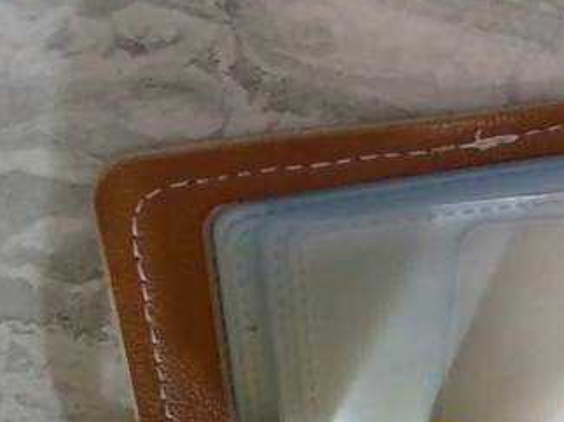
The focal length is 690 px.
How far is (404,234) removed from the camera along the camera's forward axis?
77 millimetres

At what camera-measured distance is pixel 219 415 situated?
3.48 inches

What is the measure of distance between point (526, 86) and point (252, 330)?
1.77 inches

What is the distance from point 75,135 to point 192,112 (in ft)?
0.041

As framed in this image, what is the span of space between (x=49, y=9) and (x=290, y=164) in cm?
2.9

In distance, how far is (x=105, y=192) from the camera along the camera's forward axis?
3.01 inches

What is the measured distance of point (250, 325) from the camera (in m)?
0.082

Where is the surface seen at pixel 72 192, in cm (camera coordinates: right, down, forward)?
(-2.3, -0.2, 7.8)

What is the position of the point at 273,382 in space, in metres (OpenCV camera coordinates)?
(-0.001, 0.021, 0.085)

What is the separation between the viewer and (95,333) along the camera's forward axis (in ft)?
0.283

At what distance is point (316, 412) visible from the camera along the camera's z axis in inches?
3.39

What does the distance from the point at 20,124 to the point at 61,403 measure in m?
0.037

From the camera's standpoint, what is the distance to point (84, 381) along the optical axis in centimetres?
8.9

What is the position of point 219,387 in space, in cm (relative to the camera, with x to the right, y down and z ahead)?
(-0.8, 2.2, 8.7)

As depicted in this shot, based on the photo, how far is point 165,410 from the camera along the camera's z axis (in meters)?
0.087

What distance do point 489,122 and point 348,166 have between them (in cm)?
1.8

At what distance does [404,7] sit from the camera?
75mm

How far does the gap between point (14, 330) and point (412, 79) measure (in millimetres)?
56
